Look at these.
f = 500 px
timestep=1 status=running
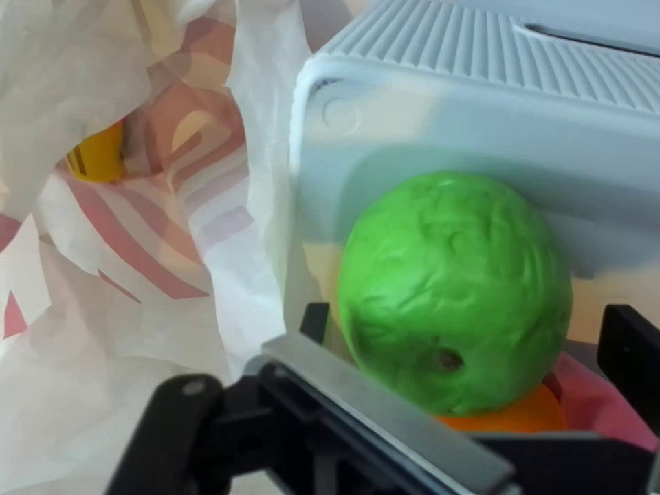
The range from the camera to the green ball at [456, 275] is 5 inches.
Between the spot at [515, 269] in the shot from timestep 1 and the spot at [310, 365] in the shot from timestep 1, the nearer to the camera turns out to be the spot at [310, 365] in the shot from timestep 1.
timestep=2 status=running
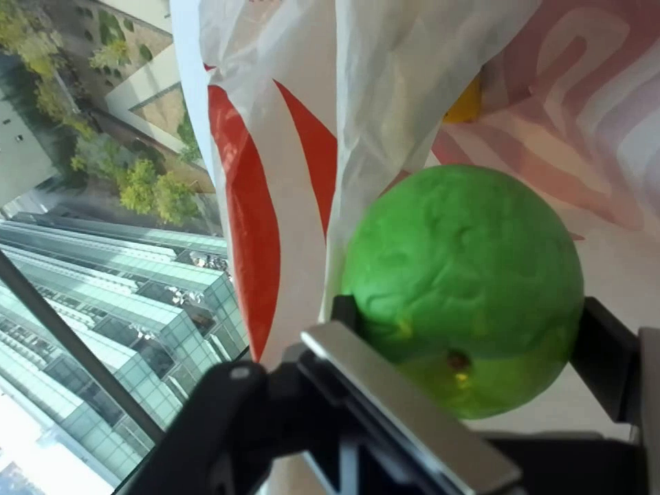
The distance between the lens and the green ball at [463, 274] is 5 inches.
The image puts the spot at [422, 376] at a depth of 5 inches.
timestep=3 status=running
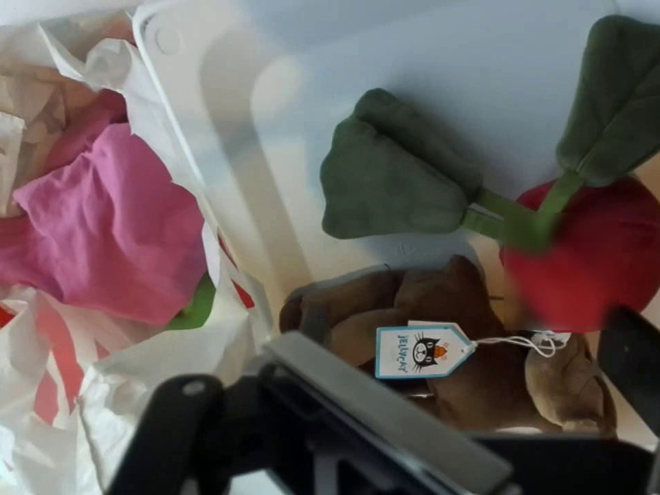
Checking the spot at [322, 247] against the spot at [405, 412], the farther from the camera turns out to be the spot at [322, 247].
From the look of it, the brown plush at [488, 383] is 11 inches from the camera.
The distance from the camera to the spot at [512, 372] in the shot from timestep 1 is 6 inches.
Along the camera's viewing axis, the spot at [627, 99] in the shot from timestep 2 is 9 inches out.
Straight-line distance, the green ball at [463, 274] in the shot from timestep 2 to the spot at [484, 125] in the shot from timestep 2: 10 inches.
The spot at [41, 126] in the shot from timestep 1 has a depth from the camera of 10 inches.
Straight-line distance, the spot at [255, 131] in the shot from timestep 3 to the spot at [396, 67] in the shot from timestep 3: 3 inches.
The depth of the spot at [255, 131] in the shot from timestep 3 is 11 inches.
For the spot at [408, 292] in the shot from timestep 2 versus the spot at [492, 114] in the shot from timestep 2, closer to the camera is the spot at [408, 292] in the shot from timestep 2.
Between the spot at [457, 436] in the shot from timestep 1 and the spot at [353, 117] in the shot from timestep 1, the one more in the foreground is the spot at [457, 436] in the shot from timestep 1.
